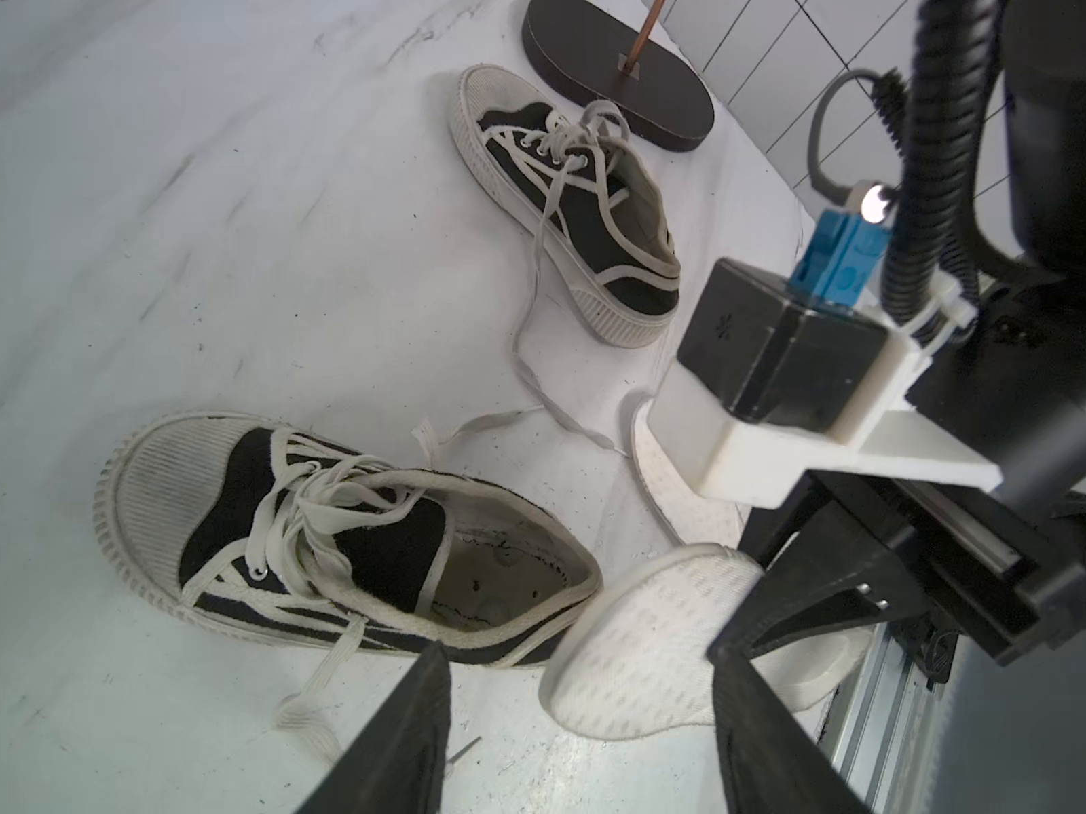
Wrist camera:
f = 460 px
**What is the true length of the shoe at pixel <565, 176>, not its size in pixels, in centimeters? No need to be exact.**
23 centimeters

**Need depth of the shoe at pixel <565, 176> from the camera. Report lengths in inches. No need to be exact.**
12 inches

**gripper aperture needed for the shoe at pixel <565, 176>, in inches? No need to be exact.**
4 inches

